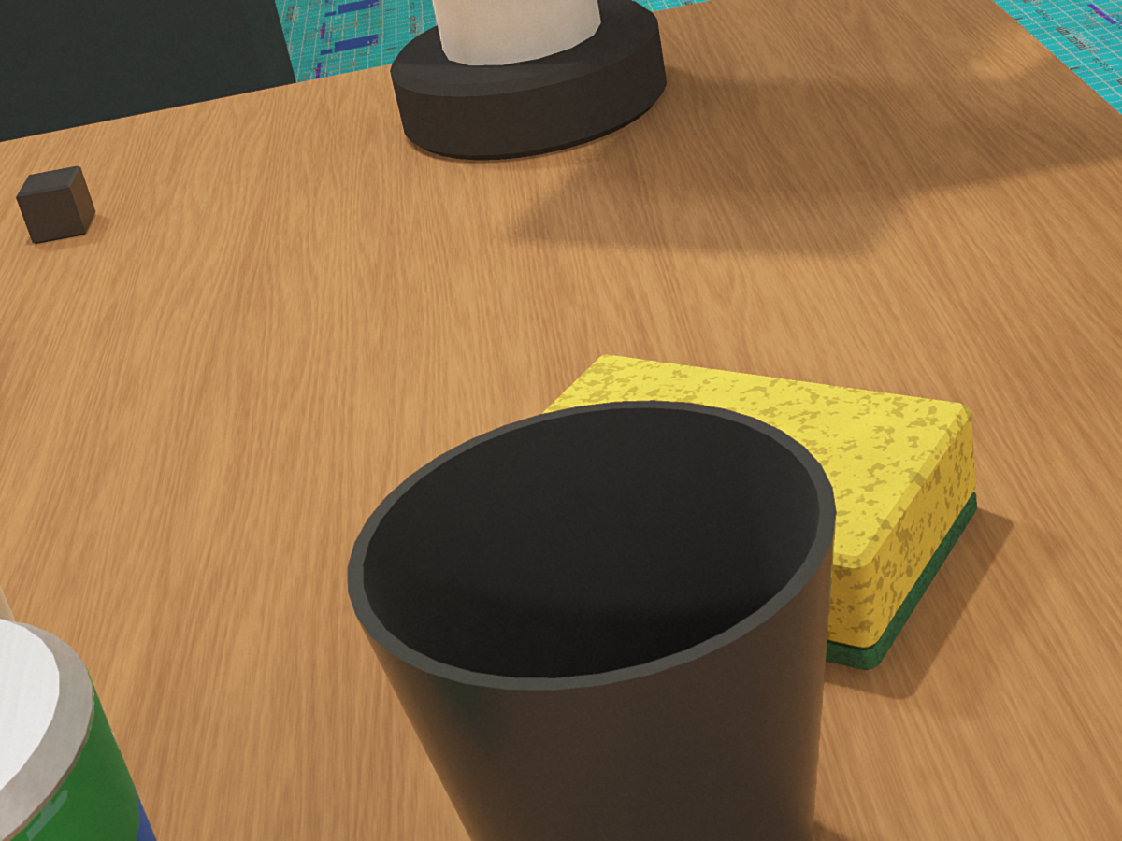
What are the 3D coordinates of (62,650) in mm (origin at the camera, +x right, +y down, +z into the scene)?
(-82, 38, 278)

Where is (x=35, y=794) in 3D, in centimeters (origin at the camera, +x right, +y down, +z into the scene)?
(-7.8, 5.5, 24.9)

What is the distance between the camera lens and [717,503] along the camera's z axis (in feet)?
1.142

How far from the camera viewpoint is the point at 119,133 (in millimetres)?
856

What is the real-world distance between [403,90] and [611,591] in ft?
1.397

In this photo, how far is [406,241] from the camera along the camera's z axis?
67.3 centimetres

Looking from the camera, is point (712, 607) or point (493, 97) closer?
point (712, 607)

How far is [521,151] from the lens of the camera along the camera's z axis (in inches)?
28.49

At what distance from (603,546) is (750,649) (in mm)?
84

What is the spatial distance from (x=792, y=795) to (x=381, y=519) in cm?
9.4

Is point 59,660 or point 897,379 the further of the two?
point 897,379

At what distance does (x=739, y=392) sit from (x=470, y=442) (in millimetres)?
131

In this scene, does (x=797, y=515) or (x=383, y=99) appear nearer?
(x=797, y=515)

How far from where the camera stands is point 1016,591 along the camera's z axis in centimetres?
41.9

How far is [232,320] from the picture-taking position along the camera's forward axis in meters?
0.638

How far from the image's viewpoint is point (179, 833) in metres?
0.396

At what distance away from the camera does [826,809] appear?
36.6 cm
